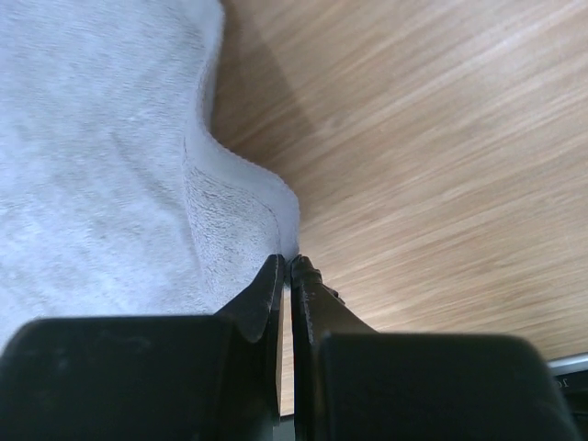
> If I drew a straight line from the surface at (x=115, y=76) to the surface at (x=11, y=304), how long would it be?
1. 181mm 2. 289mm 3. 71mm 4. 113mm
1
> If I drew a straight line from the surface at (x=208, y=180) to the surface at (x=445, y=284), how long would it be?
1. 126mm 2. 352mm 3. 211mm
1
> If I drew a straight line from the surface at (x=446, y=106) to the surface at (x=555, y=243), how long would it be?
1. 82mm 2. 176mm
1
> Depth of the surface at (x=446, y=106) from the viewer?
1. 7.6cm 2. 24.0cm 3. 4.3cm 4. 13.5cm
4
